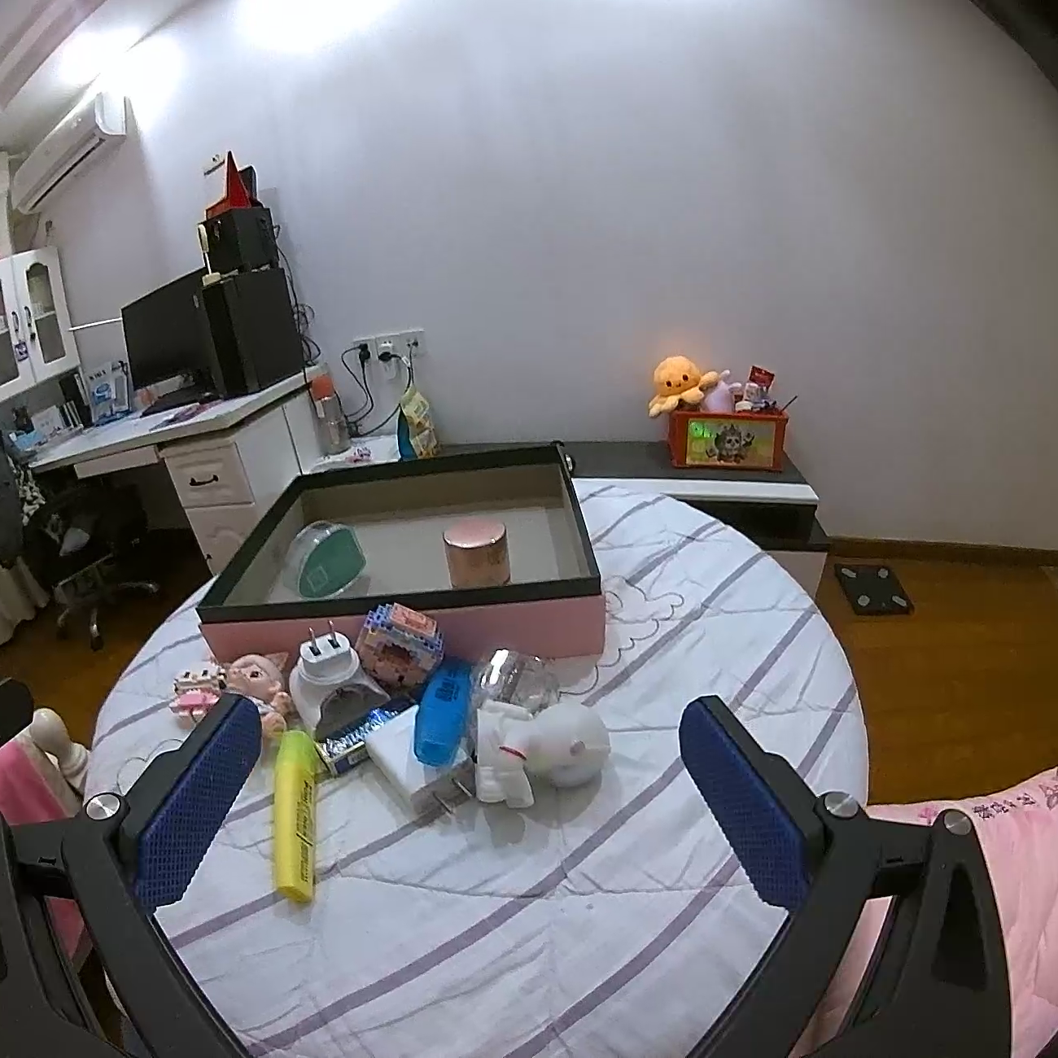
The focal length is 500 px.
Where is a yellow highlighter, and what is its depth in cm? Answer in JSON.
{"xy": [298, 766], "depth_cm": 24.3}
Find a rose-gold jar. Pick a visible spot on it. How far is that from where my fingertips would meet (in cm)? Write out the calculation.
Where the fingertips would meet: at (470, 696), depth ≈ 12.9 cm
Rose-gold jar: at (474, 541), depth ≈ 34.7 cm
Forward = object depth − fingertip depth = 34.7 − 12.9 = 21.8 cm
Right of the fingertips ≈ 0.5 cm
Down from the fingertips ≈ -4.8 cm
Total distance = √(forward² + right² + down²) = √(21.8² + 0.5² + (-4.8)²) = 22.3 cm
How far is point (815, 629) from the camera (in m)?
0.288
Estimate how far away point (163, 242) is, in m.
1.413
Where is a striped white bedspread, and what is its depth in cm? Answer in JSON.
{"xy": [601, 920], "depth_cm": 16.7}
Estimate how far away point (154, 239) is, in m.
1.409
